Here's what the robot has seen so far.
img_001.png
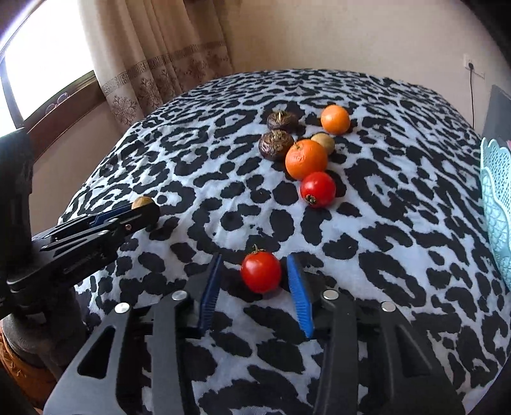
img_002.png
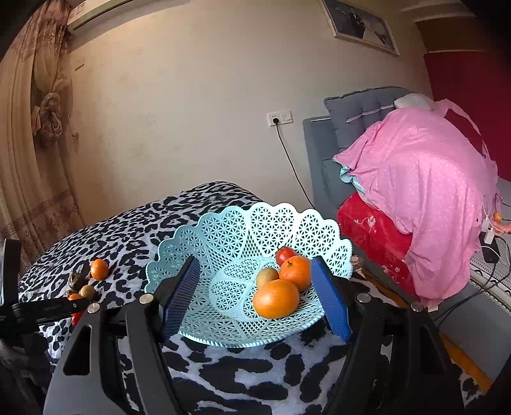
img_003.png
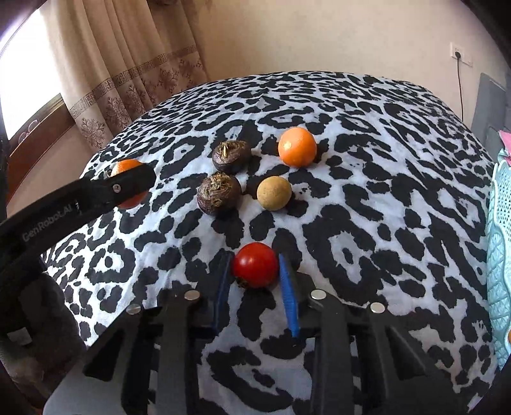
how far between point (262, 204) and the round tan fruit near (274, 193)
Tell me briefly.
Estimated: 1.3 centimeters.

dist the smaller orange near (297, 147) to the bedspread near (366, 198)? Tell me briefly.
My estimate is 7.4 centimeters.

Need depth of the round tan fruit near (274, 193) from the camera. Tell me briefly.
14.5 centimeters.

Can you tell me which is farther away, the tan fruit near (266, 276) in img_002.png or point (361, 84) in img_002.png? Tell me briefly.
Point (361, 84) in img_002.png, by depth.

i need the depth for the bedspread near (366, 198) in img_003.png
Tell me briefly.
Roughly 14.3 centimeters from the viewpoint.

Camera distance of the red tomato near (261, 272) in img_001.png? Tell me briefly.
The red tomato near (261, 272) in img_001.png sits about 11.2 centimeters away.

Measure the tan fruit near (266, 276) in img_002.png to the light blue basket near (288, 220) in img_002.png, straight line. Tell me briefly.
That's roughly 9.8 centimeters.

